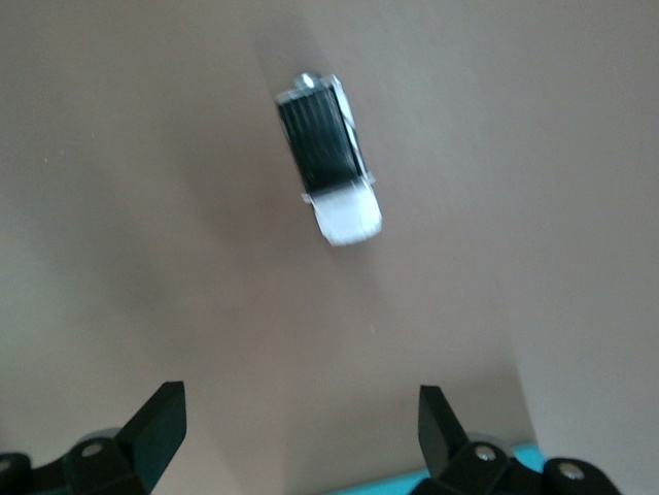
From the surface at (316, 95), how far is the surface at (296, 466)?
The distance separating the surface at (316, 95) and the surface at (296, 466) is roughly 388 millimeters.
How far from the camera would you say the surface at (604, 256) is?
In camera coordinates, the surface at (604, 256) has a depth of 356 millimeters.
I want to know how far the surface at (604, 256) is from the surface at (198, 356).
The Euclidean distance from the surface at (604, 256) to the surface at (198, 356) measures 397 millimeters.
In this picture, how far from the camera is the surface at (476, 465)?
From the lens, the surface at (476, 465) is about 100 millimeters away.
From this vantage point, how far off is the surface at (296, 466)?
The camera sees the surface at (296, 466) at a depth of 443 millimeters.
